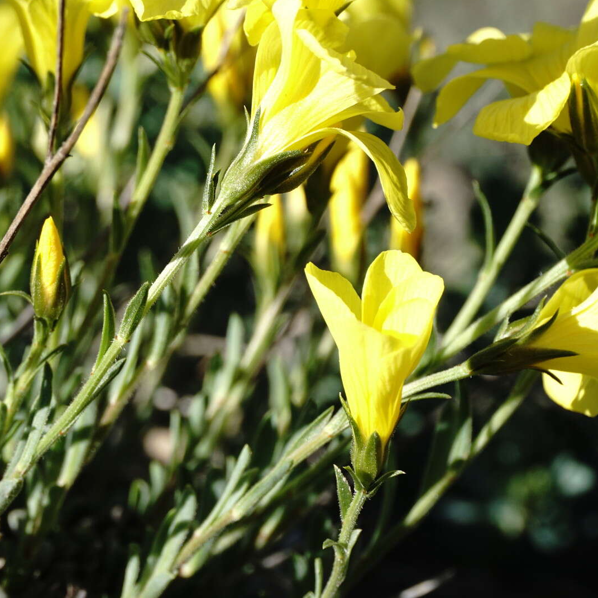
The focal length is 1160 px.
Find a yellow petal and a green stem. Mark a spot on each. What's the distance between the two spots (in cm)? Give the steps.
Yellow petal: at (387, 175), depth ≈ 21.6 cm
Green stem: at (66, 415), depth ≈ 22.4 cm
Offset across the image ≈ 7.6 cm
Depth offset = 22.4 - 21.6 = 0.8 cm
Total distance = √(offset across the image² + depth offset²) = √(7.6² + 0.8²) = 7.6 cm
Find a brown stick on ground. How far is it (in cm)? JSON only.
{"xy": [12, 229], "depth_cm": 21.2}
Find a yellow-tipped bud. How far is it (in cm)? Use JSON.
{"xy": [348, 212], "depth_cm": 30.0}
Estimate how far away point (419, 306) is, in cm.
20.8
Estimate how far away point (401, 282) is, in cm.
21.5
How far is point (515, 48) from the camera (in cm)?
25.8
